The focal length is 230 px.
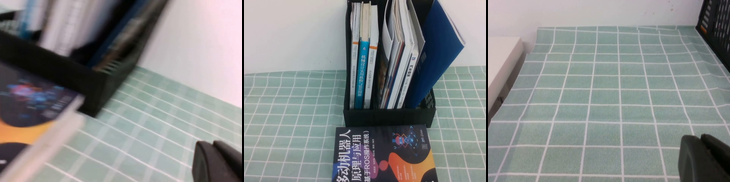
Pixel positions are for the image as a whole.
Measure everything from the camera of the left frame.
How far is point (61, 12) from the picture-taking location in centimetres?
32.4

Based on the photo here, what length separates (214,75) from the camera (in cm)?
51.5

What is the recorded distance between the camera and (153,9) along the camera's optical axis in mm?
406

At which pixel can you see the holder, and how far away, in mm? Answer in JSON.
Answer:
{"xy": [75, 72], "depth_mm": 334}

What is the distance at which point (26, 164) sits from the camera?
0.825 feet

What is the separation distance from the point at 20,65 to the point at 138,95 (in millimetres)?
222

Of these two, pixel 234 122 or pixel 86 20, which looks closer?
pixel 86 20

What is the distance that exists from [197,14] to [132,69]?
17.5 cm

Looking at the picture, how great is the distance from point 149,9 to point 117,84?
14.1 centimetres

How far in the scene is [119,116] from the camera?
0.390 meters

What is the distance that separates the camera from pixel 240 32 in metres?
0.459

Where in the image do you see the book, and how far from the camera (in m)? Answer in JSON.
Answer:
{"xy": [30, 110], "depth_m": 0.282}

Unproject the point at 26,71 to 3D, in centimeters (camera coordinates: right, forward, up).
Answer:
(-13.6, 34.1, 3.2)

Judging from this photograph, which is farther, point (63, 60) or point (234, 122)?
point (234, 122)

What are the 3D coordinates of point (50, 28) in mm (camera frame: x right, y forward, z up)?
(-99, 336, 96)

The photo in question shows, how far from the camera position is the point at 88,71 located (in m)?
0.328

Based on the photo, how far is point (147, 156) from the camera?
0.337 m

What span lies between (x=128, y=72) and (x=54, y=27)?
0.192 meters
